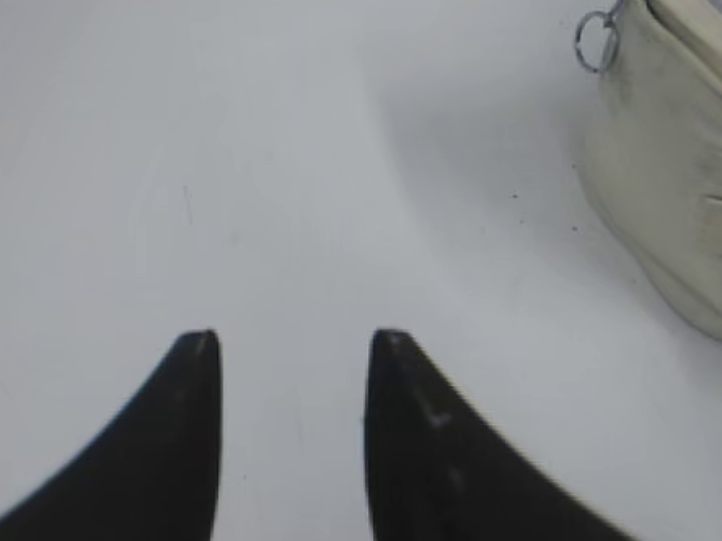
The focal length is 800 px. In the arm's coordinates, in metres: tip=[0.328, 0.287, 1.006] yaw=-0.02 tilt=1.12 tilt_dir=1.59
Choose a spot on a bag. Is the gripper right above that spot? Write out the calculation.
Bag: pixel (686, 170)
Going straight down, the gripper lands: below the image
Error right in the image ≈ 0.161 m
Error up in the image ≈ 0.180 m
Image right, in the arm's axes = (cos(yaw), sin(yaw)) = (cos(-0.02), sin(-0.02)) = (1.000, -0.020)
Image up, in the arm's axes = (-sin(yaw), cos(yaw)) = (0.020, 1.000)
Move = error right × image right + error up × image up = 0.161 × (1.000, -0.020) + 0.180 × (0.020, 1.000) = (0.165, 0.177) m
New position = tip + move = (0.328, 0.287) + (0.165, 0.177) = (0.493, 0.464) m
Length of the move = √(0.165² + 0.177²) = 0.242 m
Lined up (within 0.02 m)? 0.242 ≥ 0.02, so no
